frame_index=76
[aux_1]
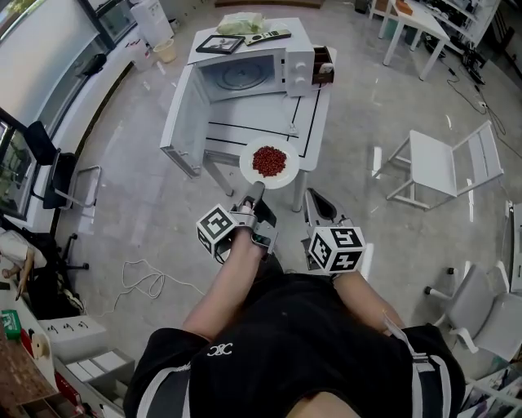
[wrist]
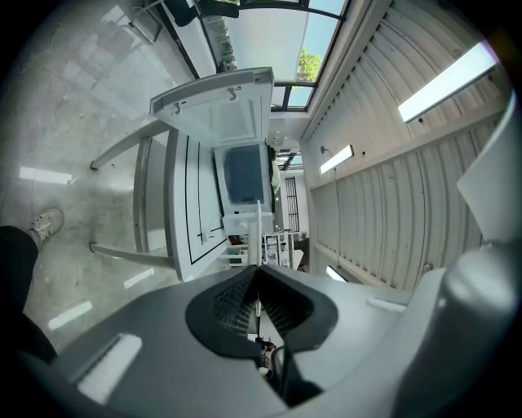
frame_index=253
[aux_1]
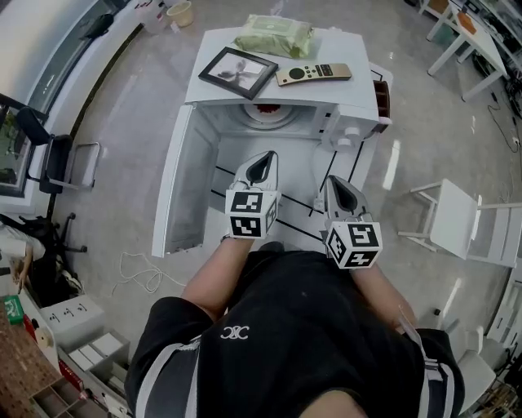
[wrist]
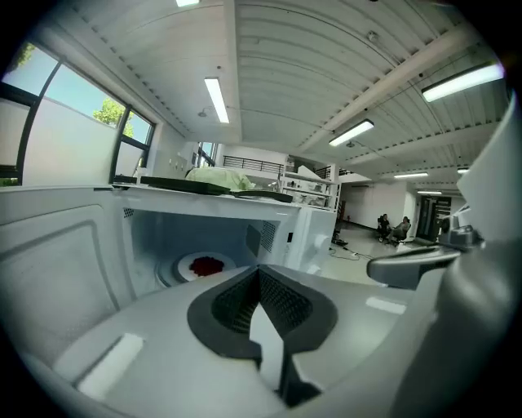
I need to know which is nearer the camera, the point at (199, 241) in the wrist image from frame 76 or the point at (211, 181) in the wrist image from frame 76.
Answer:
point at (199, 241) in the wrist image from frame 76
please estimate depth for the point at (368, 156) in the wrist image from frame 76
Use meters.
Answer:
1.59
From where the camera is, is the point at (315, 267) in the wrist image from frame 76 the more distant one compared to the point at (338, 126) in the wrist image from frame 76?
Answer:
Yes
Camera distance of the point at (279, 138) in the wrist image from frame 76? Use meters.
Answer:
3.38
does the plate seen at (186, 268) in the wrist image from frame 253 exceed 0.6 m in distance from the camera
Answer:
No
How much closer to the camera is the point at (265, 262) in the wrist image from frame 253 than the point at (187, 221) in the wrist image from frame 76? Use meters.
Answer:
0.04
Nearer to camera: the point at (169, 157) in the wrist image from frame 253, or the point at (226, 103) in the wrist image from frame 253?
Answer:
point at (226, 103) in the wrist image from frame 253
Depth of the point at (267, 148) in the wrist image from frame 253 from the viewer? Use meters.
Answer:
3.62
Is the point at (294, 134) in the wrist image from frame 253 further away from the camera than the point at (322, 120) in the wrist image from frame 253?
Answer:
Yes
